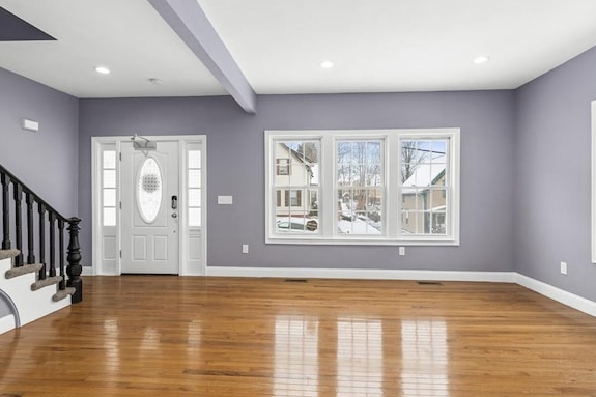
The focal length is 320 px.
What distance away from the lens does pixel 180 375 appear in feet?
7.16

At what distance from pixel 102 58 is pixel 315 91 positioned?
8.53 feet

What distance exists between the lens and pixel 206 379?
213cm

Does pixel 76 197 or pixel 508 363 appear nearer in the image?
pixel 508 363

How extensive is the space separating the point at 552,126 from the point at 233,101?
4.15 metres

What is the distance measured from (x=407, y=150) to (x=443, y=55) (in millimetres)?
1529

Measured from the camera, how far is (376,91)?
15.1ft

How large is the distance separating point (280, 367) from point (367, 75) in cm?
335

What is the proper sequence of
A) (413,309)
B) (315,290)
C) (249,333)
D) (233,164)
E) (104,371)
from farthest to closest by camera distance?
(233,164)
(315,290)
(413,309)
(249,333)
(104,371)

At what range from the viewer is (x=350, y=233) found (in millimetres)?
4799

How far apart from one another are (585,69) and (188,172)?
4999 mm

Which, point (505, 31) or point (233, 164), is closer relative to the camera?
point (505, 31)

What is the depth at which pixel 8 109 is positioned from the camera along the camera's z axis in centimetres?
387

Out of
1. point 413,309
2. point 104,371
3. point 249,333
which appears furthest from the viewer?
point 413,309

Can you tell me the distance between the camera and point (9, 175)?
3046 mm

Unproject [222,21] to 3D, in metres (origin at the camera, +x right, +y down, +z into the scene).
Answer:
(-0.64, -1.50, 2.74)

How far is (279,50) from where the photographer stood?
3291 mm

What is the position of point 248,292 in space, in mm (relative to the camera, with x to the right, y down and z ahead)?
(-617, 1176, 4039)

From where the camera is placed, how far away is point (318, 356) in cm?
243

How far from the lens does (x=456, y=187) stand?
4.54 meters

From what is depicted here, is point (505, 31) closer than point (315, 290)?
Yes

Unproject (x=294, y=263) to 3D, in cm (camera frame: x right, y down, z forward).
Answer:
(-4, 96, 478)

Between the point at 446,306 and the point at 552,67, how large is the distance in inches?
119
